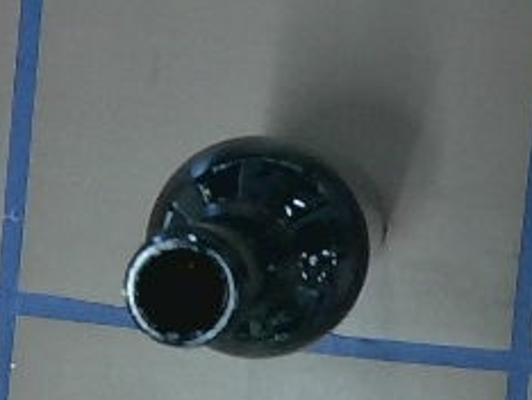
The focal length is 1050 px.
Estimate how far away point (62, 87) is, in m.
0.48
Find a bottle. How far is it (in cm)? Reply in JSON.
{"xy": [253, 262], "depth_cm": 25.2}
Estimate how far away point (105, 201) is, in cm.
48.7
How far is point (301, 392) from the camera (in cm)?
49.3
